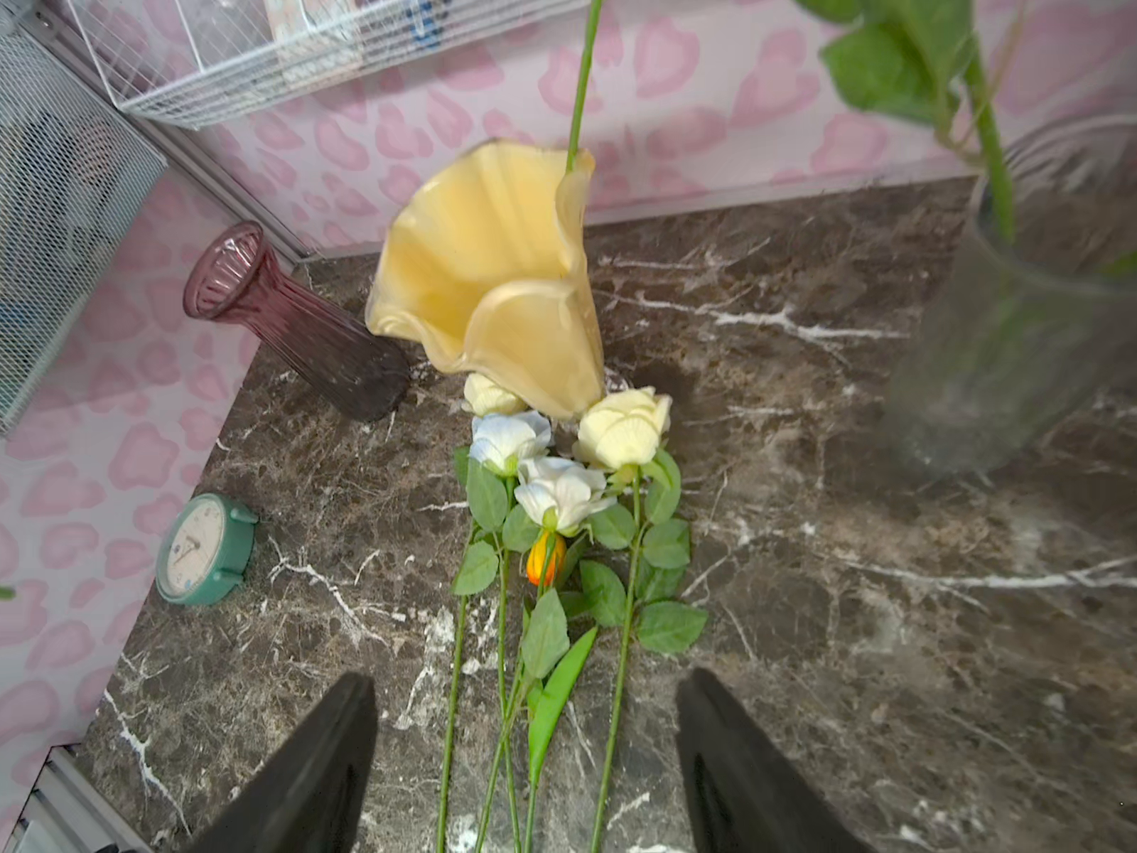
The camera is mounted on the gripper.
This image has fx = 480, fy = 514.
**Is the breadth of the white rose at (558, 492) smaller than 2 in? Return JSON.**
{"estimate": false}

**The white rose at (558, 492) — depth? Answer in inches. Return JSON.**
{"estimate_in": 14.7}

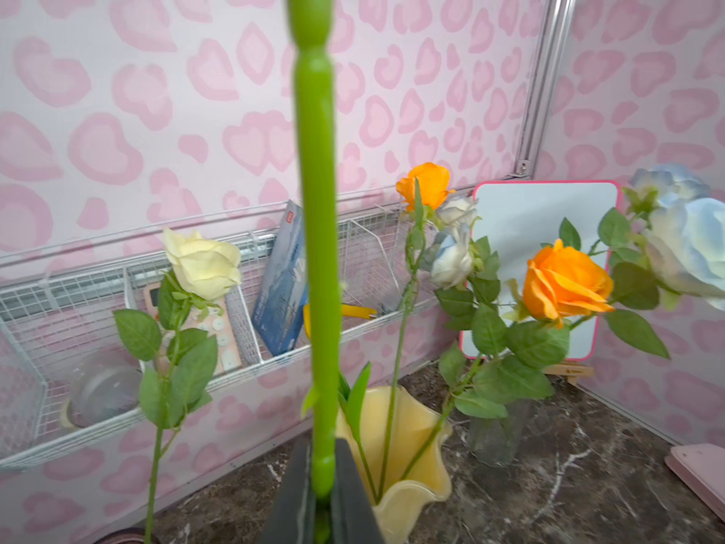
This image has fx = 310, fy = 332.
**The white rose at (203, 260) — depth? Answer in inches. Return JSON.**
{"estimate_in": 10.6}

